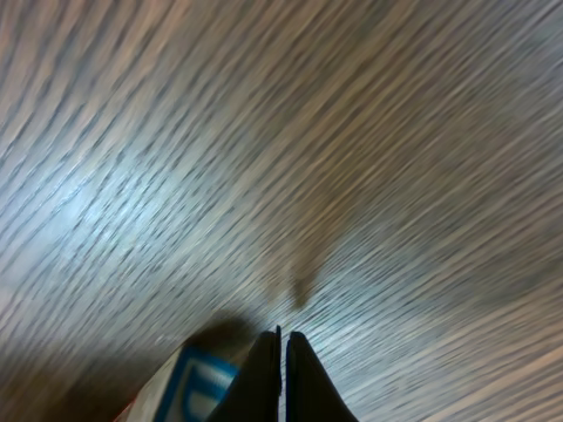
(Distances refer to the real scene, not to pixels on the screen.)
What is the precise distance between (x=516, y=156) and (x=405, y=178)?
2.2cm

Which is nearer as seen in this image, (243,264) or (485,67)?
(485,67)

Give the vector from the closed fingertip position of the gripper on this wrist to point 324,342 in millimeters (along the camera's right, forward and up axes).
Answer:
(12, 13, -3)

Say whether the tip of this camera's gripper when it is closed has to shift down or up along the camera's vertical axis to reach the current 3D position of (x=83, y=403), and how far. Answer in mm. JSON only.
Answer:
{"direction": "down", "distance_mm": 35}

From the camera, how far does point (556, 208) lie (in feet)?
0.266

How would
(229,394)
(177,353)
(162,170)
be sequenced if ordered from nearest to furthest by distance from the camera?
1. (229,394)
2. (162,170)
3. (177,353)

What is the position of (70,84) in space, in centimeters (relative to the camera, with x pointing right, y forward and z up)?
(-4.4, 8.0, 2.7)

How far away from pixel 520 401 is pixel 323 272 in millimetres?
75

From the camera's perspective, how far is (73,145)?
8.6cm

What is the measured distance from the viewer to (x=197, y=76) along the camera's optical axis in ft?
0.249

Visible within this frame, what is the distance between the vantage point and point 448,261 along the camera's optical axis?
0.297 ft

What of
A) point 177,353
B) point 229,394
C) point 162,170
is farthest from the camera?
point 177,353

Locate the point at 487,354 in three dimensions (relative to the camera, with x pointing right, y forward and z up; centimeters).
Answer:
(5.7, 10.4, -4.0)

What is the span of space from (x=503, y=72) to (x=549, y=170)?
0.078 feet

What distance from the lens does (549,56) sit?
6.7cm

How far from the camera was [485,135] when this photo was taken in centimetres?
7.5

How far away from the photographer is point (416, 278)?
0.308ft

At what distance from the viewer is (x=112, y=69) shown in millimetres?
77

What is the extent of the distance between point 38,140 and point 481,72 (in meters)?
0.095

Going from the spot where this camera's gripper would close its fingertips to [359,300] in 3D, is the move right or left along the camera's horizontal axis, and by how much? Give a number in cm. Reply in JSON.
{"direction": "right", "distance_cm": 2.0}

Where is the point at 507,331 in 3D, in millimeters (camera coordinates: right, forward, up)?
(59, 99, -32)

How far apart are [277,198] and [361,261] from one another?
0.026 meters

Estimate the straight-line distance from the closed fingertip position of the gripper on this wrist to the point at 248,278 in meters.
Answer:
0.020

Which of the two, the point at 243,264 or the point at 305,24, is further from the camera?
the point at 243,264

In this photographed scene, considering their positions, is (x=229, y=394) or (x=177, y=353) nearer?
(x=229, y=394)

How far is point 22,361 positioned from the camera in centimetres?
12.8

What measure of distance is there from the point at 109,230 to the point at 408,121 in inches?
2.99
